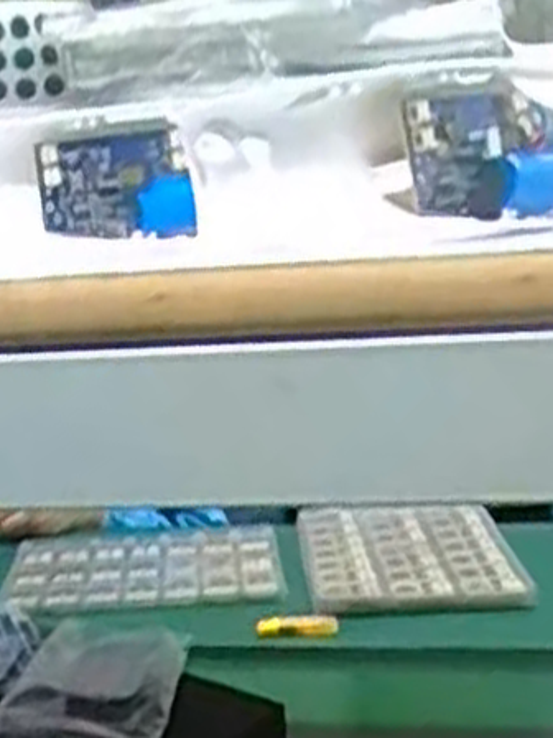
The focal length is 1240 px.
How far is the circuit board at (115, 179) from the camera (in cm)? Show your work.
Edges: (36, 179), (191, 179)
Physical size: about 5.7 cm
Size in the image = 191 - 36 = 155 px
Depth = focal length * physical size / size in the image = 1240 * 5.7 / 155 = 45.6 cm
